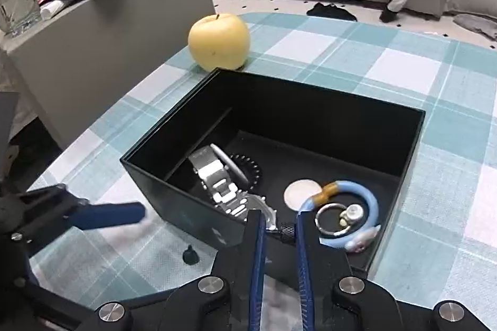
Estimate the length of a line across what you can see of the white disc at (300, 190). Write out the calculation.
Physical span ≈ 2.8 cm
Edges: (286, 204), (312, 180)
Apparent span = √((312 - 286)² + (204 - 180)²) = 35 px
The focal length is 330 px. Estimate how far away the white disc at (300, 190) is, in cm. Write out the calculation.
Distance from the camera = focal length · physical span / apparent span = 330 · 2.8 / 35 = 26.4 cm
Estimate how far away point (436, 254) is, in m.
0.20
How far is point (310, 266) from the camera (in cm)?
8.8
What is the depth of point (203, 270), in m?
0.21
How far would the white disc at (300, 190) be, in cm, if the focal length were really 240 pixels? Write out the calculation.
Distance from the camera = focal length · physical span / apparent span = 240 · 2.8 / 35 = 19.2 cm
